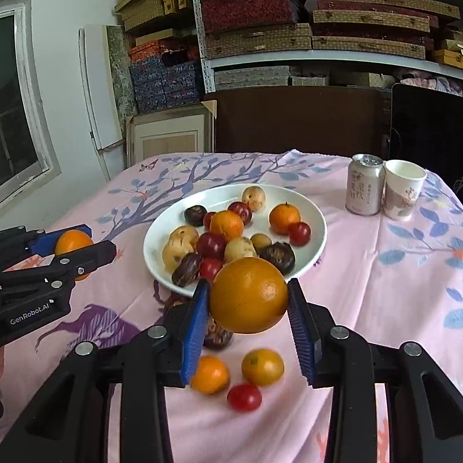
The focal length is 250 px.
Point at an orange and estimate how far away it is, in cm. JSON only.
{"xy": [248, 296], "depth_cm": 10.3}
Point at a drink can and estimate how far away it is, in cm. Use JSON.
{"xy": [366, 175], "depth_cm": 35.1}
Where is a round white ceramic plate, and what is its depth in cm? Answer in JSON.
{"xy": [215, 199], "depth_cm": 43.9}
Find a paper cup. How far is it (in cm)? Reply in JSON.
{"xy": [395, 201], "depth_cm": 34.7}
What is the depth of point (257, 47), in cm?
96.1
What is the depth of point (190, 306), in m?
0.096
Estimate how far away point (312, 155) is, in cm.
61.3
